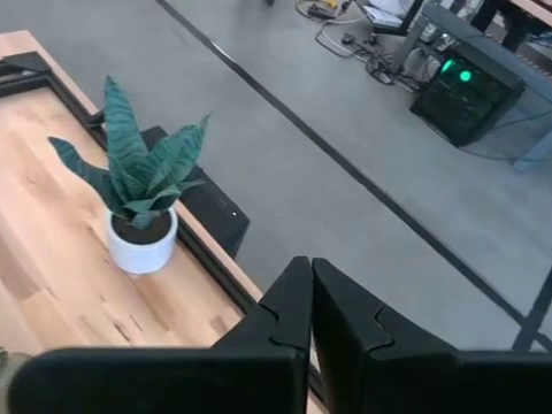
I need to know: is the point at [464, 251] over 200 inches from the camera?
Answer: Nope.
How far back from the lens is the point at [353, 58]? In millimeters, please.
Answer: 3060 millimeters.
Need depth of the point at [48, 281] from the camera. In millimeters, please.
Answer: 507 millimeters.
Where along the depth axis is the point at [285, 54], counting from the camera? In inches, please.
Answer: 110 inches.
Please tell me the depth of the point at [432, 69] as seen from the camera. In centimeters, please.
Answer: 295 centimeters.
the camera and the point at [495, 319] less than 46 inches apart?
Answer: Nope.
